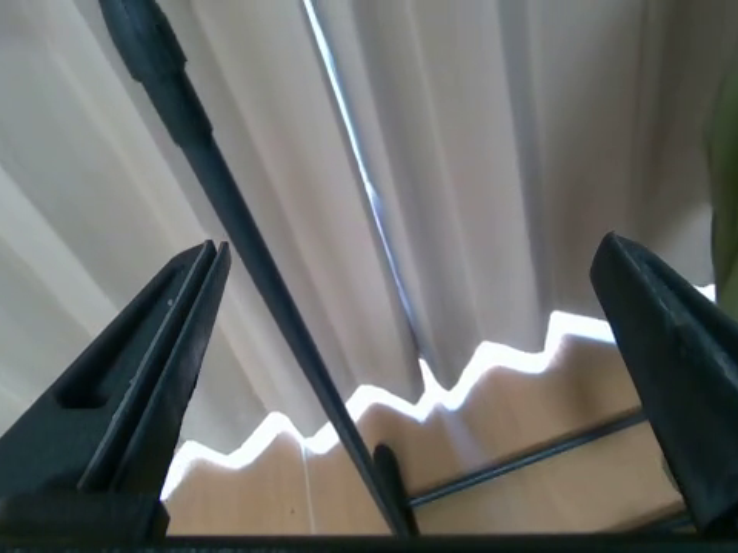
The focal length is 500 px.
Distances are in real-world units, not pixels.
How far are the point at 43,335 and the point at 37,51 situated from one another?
0.37 meters

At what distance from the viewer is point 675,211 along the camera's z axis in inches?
29.31

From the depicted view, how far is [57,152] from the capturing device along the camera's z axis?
1.673 feet

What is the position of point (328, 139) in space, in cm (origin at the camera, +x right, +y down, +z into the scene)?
(-4.6, -15.7, 56.8)

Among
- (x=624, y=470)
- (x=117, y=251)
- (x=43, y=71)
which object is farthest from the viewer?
(x=624, y=470)

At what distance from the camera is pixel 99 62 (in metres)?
0.47

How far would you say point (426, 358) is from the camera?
0.84 metres

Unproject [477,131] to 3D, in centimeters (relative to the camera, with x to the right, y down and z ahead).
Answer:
(13.1, -17.5, 59.8)

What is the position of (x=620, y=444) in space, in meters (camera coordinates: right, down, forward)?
(0.413, 0.277, 0.808)

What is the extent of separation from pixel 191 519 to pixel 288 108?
2.539ft

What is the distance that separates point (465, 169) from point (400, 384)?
1.353ft

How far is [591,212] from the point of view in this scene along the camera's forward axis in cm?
71.3

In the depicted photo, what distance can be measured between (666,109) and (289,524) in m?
0.86

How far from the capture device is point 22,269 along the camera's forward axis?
0.58 metres

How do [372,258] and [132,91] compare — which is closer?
[132,91]

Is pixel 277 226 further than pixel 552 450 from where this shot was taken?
No

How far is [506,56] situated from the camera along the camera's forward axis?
548mm

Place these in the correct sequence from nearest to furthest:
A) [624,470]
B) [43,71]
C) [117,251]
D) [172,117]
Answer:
[172,117], [43,71], [117,251], [624,470]

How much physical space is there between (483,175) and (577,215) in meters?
0.17

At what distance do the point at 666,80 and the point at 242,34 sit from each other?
0.51m

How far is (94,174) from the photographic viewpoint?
53.1cm

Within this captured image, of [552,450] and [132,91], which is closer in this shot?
[132,91]

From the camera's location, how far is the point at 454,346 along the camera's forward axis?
0.85 m
